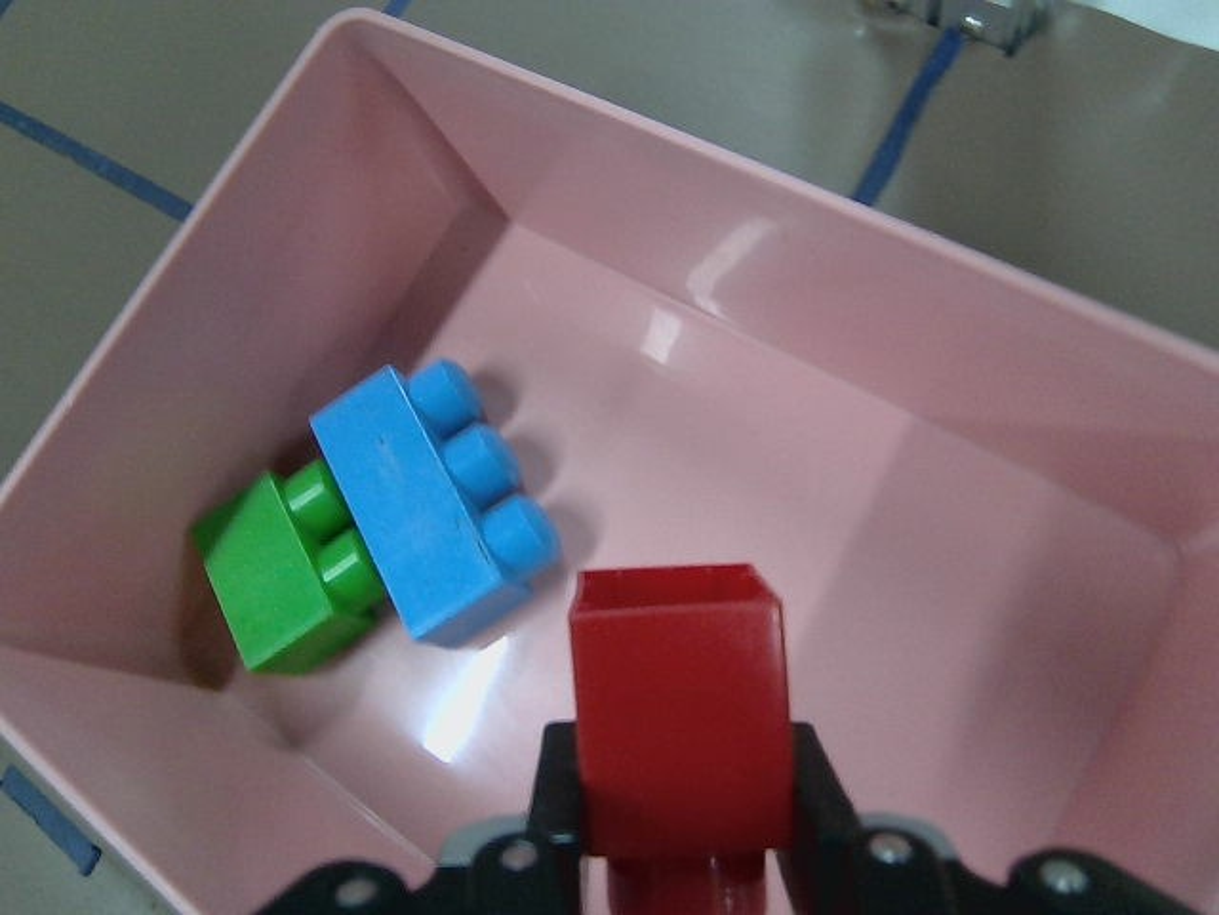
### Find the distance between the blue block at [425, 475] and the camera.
The blue block at [425, 475] lies at roughly 31.8 cm from the camera.

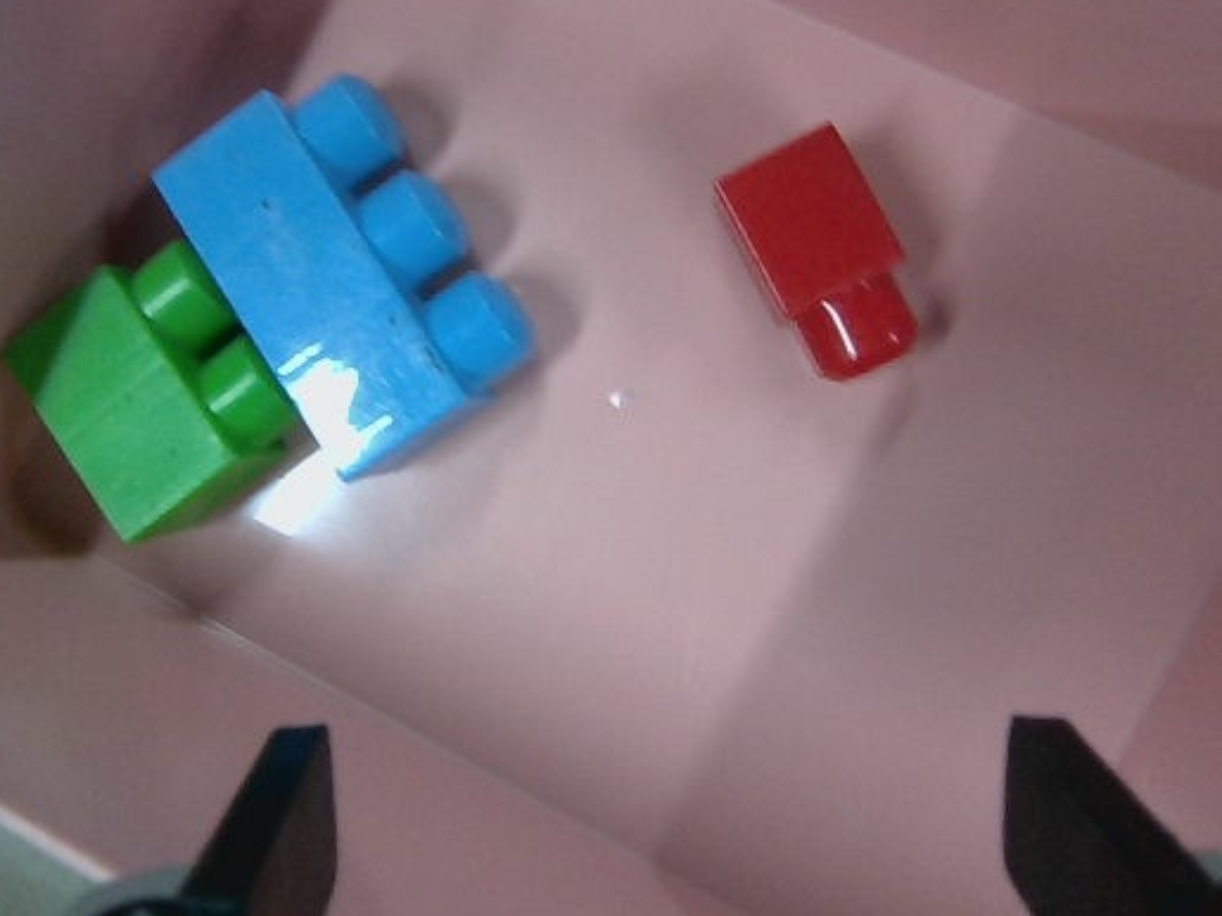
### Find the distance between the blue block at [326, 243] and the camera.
The blue block at [326, 243] lies at roughly 27.6 cm from the camera.

